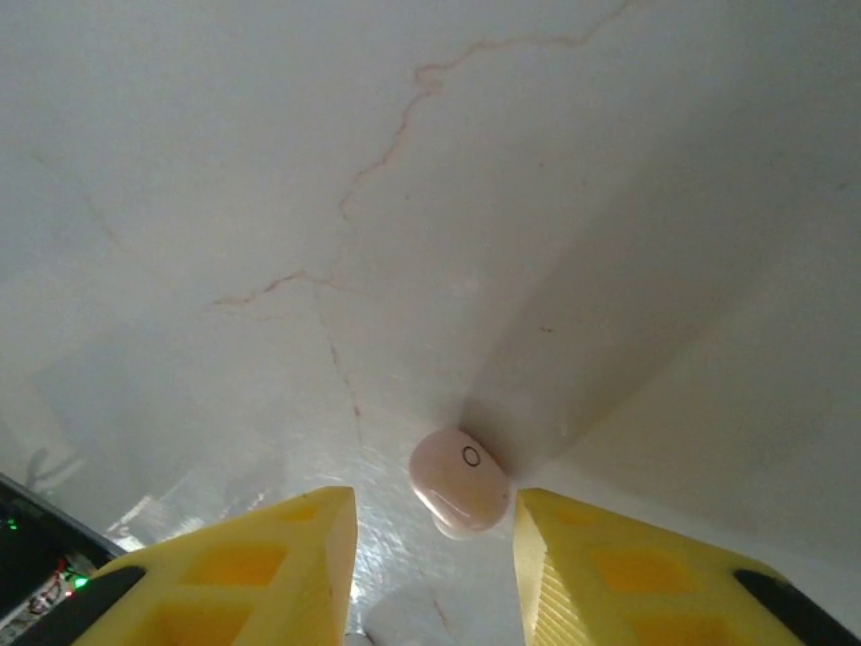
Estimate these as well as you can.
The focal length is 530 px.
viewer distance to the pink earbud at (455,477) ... 10.1 cm
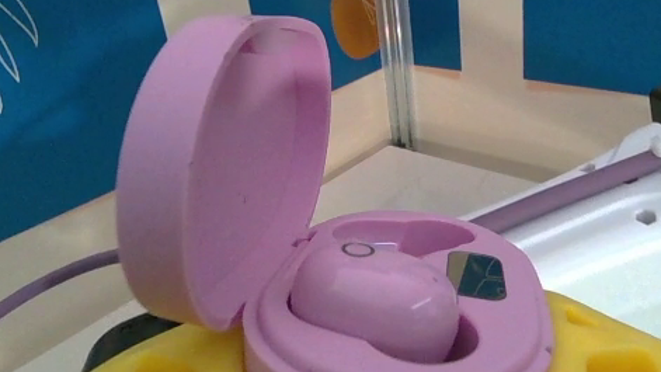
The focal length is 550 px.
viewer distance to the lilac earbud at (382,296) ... 6.3 cm
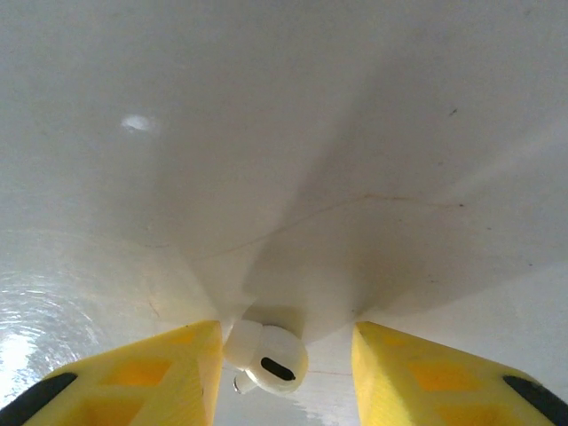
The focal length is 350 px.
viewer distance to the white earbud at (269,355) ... 8.7 cm
